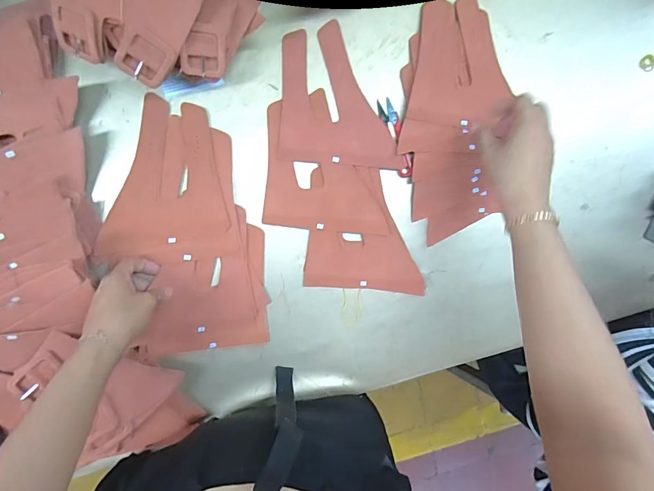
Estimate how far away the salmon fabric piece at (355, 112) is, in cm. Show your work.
Edges: (328, 22), (400, 170)
Real span ≈ 20.7 cm
Apparent span = sqrt((400 - 328)^2 + (170 - 22)^2) = 165 px
Focal length ≈ 380 px
Distance = focal length * real span / apparent span = 380 * 20.7 / 165 = 47.7 cm
